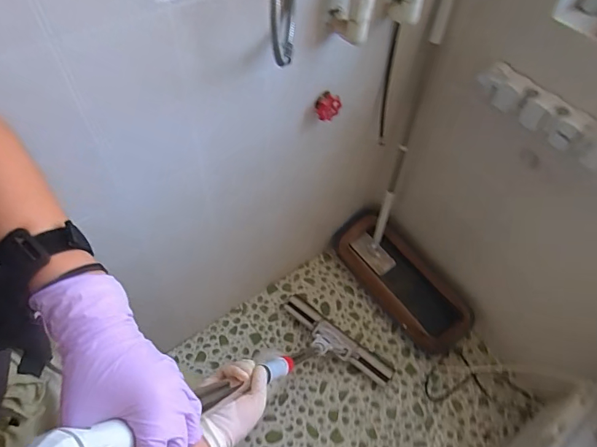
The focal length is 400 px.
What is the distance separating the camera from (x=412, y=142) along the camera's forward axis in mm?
1064

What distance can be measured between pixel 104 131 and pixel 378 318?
103.5cm

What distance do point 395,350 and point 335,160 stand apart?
25.50 inches

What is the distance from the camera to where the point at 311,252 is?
1.426m

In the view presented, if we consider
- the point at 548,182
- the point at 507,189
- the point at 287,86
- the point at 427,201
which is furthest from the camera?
the point at 427,201

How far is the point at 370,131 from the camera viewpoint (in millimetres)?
1030

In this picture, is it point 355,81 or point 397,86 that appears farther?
point 397,86

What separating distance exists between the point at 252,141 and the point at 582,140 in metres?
0.604

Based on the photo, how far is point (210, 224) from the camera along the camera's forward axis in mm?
968

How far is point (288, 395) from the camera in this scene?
47.32 inches

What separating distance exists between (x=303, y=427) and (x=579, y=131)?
3.240ft

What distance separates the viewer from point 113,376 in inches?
10.90

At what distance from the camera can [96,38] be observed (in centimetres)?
47.1

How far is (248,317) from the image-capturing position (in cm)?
131.9

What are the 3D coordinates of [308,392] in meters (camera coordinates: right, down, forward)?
(0.031, 0.492, 1.210)

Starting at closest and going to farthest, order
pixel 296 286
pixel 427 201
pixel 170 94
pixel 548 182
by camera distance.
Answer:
pixel 170 94 → pixel 548 182 → pixel 427 201 → pixel 296 286

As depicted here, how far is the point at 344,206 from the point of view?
4.303 feet

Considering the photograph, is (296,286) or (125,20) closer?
(125,20)

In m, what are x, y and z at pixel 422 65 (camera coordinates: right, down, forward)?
(0.291, -0.369, 0.922)

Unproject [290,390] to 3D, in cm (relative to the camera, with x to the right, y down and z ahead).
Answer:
(-2.3, 48.8, 120.9)

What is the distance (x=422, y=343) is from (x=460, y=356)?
0.118 m

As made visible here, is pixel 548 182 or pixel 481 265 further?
pixel 481 265

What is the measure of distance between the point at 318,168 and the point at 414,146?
27.4 cm
